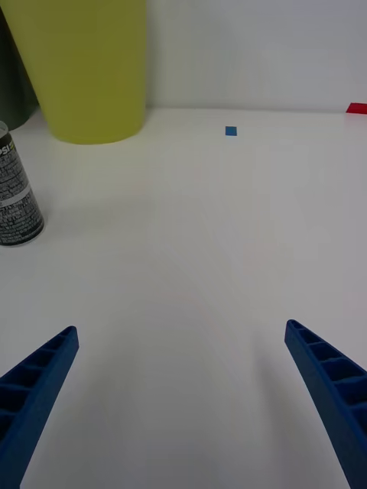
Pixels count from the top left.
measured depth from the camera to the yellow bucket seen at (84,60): 374 millimeters.
